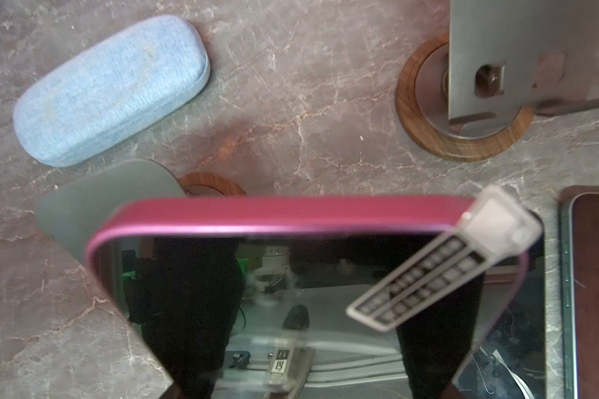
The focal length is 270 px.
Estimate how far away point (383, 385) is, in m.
0.071
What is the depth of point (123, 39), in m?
0.204
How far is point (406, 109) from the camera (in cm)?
19.6
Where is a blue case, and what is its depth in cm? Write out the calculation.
Location: (124, 83)
Opposite edges: (20, 143), (201, 40)
Span in the image = √((201 − 20)² + (143 − 40)²) = 208 px
Actual span ≈ 16.2 cm
Distance = focal length × actual span / span in the image = 270 × 16.2 / 208 = 21.0 cm
